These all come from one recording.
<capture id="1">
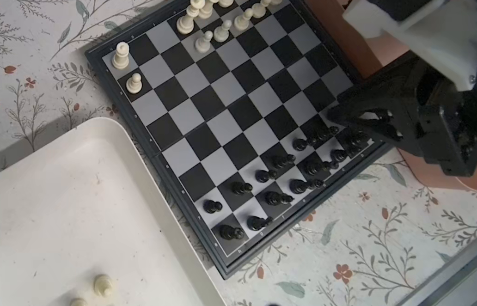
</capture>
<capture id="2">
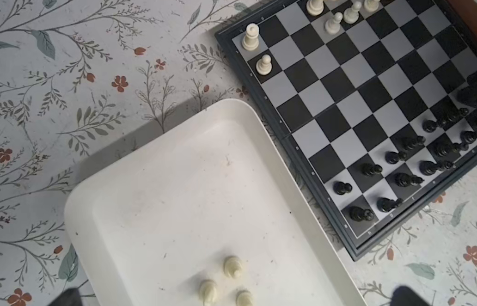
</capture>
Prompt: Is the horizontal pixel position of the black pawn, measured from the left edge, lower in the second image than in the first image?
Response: No.

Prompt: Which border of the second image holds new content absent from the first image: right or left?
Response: Left.

